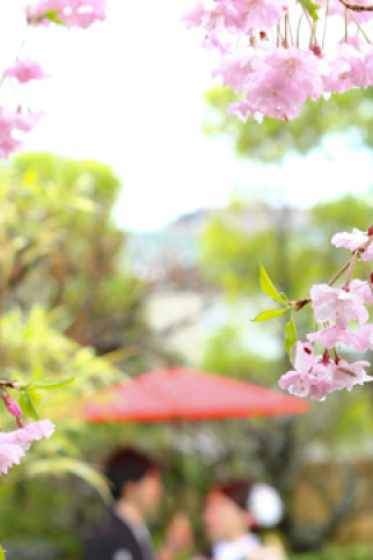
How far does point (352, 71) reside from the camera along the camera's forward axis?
0.90m

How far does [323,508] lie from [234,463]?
59 cm

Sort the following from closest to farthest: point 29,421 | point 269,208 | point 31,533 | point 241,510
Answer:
point 29,421, point 241,510, point 31,533, point 269,208

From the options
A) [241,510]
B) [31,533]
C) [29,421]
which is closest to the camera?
[29,421]

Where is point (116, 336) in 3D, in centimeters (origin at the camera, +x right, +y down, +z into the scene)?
(-27, 22, 446)

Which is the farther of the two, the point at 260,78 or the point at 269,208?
the point at 269,208

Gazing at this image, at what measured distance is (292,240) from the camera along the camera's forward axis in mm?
6435

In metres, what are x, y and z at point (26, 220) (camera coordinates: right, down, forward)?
(-0.37, -0.14, 2.68)

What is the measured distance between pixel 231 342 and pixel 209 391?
2.72 m

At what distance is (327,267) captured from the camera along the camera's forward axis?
629 centimetres

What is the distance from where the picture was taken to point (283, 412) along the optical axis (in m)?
4.23

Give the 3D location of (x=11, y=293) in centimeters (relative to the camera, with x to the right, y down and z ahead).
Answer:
(-61, 5, 401)

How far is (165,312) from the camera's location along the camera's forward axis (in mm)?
8815

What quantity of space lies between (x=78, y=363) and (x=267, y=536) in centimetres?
303

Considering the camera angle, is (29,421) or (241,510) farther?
(241,510)

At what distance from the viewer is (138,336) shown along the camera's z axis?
4.57 m

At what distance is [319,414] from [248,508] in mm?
2018

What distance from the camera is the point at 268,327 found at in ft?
21.6

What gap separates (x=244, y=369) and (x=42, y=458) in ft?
13.4

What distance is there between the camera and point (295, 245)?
644 cm

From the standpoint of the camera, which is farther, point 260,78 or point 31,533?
point 31,533

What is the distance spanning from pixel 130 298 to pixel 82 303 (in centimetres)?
51

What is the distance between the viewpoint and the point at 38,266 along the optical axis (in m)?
4.50
